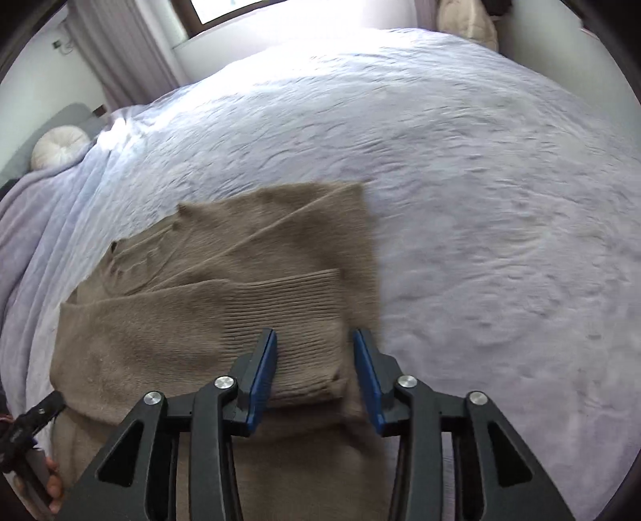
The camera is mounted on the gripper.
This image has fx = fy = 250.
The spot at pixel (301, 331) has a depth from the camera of 12.6 centimetres.
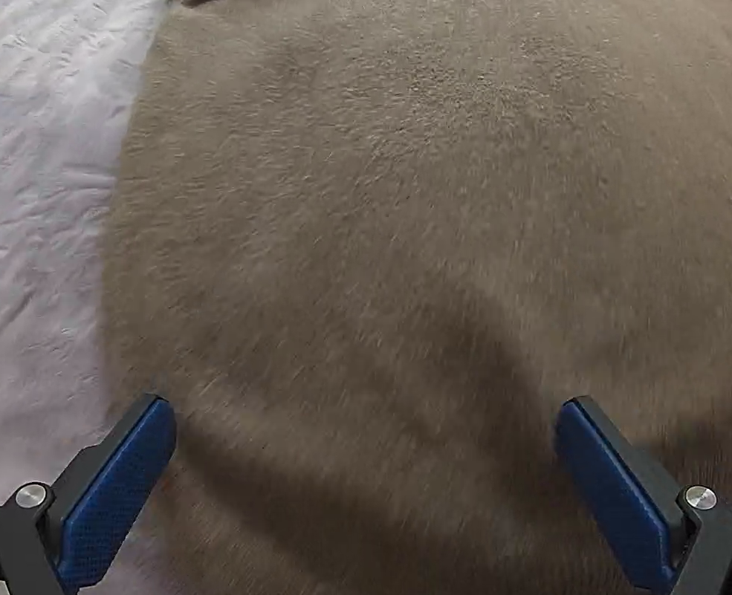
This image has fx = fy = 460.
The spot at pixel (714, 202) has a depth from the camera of 12.5 centimetres.
